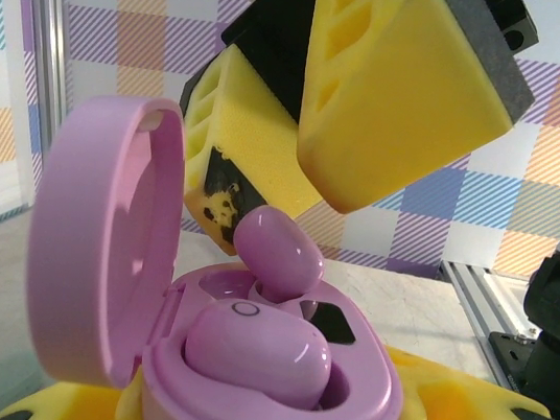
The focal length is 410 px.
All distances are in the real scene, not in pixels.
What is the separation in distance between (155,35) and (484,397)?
74.0 cm

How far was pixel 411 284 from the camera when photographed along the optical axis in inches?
24.57

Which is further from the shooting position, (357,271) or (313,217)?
(313,217)

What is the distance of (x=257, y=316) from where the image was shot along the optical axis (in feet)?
0.202

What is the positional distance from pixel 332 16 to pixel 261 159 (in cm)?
4.0

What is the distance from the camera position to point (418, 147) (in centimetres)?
7.1

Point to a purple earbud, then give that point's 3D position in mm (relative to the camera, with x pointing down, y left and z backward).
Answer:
(277, 248), at (8, 1, -81)

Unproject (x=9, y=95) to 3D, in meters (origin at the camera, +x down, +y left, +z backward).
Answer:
(-0.188, 0.444, -0.655)

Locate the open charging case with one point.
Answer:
(272, 404)

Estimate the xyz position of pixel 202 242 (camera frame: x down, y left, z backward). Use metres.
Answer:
(0.054, 0.126, -0.663)

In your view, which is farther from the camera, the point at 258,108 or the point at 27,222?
the point at 27,222

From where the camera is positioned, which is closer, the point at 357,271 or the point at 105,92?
the point at 357,271

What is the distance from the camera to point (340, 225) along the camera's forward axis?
0.739 m

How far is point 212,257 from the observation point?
0.620m

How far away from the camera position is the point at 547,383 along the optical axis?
1.305ft

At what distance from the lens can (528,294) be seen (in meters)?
0.398

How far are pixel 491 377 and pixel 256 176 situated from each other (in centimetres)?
45.6

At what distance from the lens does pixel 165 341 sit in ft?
0.206

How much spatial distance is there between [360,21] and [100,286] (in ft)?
0.206
